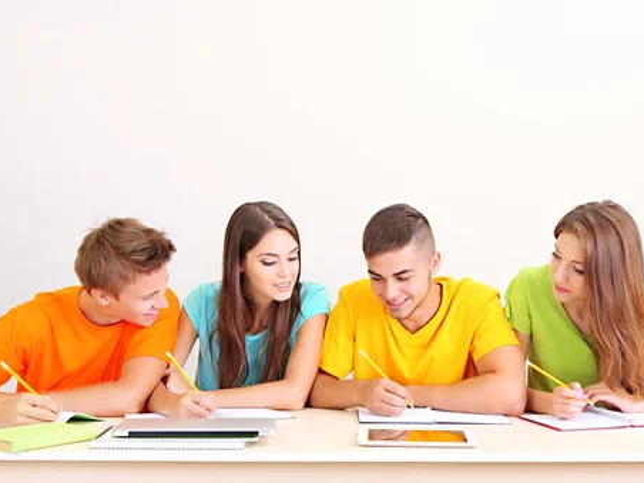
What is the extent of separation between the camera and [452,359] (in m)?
2.31

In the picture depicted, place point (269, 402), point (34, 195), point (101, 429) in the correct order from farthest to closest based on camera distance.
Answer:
point (34, 195)
point (269, 402)
point (101, 429)

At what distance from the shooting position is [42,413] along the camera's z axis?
1902mm

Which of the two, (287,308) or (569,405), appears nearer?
(569,405)

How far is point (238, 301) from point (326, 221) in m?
1.08

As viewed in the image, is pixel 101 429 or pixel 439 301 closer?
pixel 101 429

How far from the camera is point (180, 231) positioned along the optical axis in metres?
3.42

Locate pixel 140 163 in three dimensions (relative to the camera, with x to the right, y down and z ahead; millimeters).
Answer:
(-689, -297, 3413)

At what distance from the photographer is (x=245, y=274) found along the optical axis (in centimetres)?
242

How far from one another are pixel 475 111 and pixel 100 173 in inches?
57.2

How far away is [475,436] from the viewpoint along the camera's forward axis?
69.6 inches

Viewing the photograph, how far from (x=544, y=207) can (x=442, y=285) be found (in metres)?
1.20

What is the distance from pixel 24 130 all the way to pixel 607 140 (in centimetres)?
224

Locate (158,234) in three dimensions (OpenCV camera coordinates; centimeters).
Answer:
(-42, -2, 230)

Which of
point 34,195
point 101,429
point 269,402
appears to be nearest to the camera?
point 101,429

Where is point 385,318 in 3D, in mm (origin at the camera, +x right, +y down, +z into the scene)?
(166, 201, 2350)

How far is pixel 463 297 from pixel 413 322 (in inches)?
5.8

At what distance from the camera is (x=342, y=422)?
1.97 m

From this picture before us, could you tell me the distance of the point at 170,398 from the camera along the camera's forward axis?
6.86 feet

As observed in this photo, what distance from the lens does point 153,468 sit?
164 centimetres

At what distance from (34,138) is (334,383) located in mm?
1796

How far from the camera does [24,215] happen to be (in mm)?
3421

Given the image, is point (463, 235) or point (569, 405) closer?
point (569, 405)
